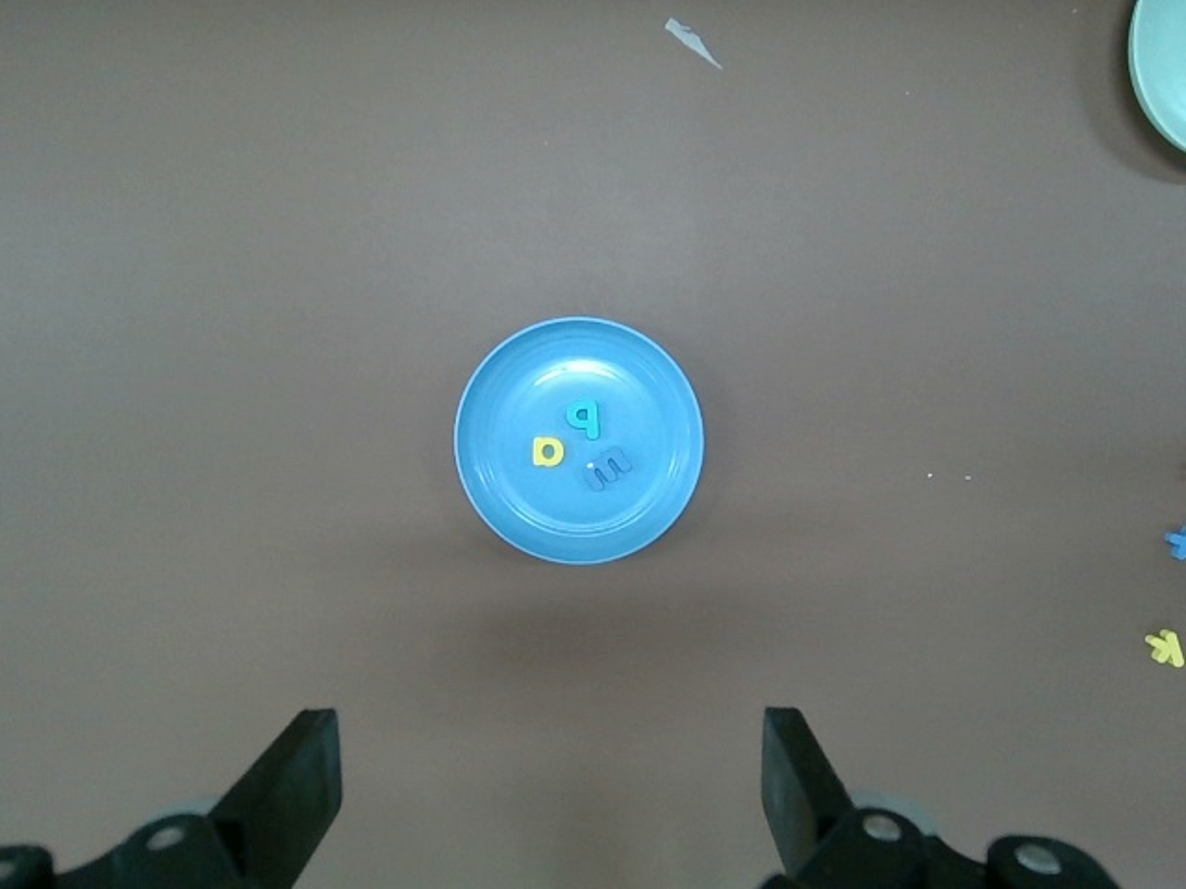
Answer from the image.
[request] Would the blue plate at [655, 506] make it through a 20 inches-wide passage? (yes/no)
[reply] Yes
